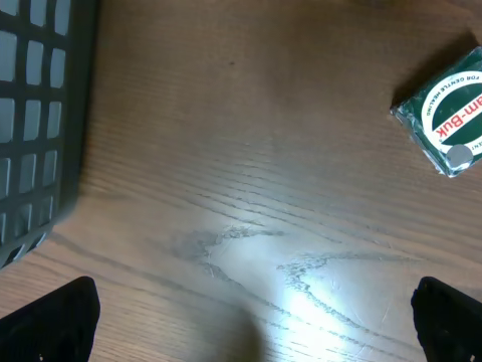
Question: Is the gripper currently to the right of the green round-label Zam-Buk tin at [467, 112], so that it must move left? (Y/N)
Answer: N.

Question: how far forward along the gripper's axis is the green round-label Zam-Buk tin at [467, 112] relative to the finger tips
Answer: 0.143 metres.

